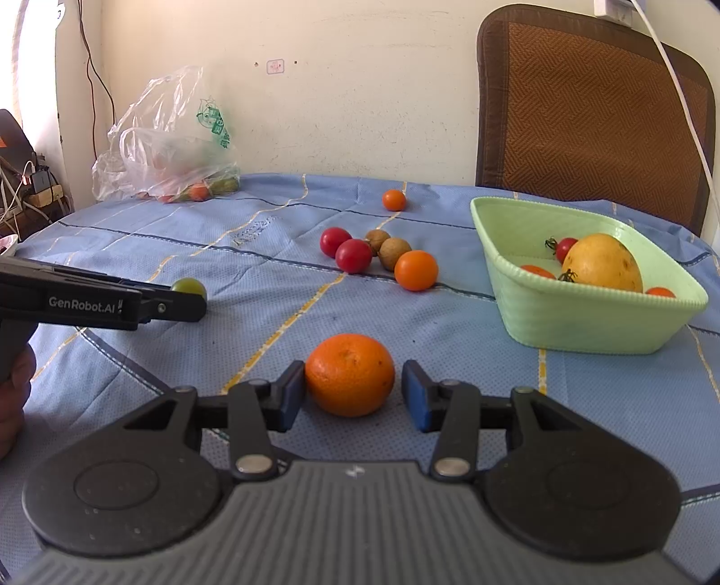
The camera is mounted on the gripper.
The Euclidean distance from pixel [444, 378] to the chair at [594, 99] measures 40.9 centimetres.
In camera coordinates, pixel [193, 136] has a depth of 47.8 centimetres.
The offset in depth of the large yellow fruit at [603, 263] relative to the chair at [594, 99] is -13.1 centimetres.
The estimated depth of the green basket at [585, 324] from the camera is 15.6 centimetres.
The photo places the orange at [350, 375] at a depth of 12.4 centimetres.
